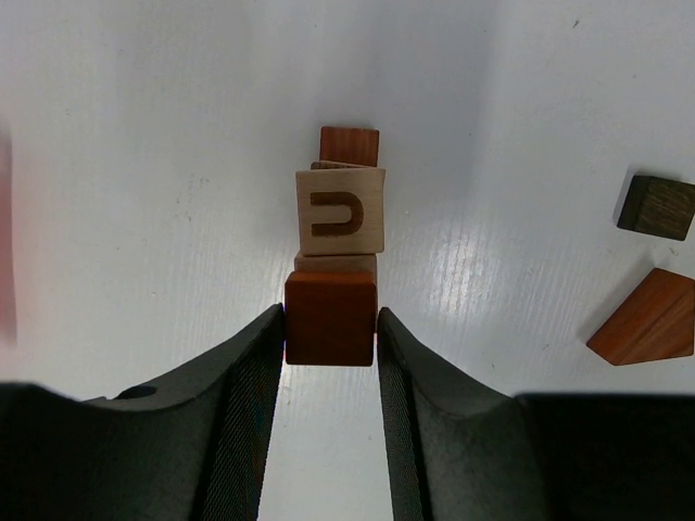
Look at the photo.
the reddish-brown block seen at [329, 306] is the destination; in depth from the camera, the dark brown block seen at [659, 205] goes closer
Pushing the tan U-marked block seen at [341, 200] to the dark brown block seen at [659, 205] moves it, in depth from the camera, farther
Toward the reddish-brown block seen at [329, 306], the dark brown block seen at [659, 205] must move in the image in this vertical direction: down.
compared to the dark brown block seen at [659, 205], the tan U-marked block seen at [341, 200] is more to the left in this shot.
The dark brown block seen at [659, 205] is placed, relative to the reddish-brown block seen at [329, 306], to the right in this shot.
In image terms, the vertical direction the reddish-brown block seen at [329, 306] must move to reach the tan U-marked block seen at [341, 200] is up.
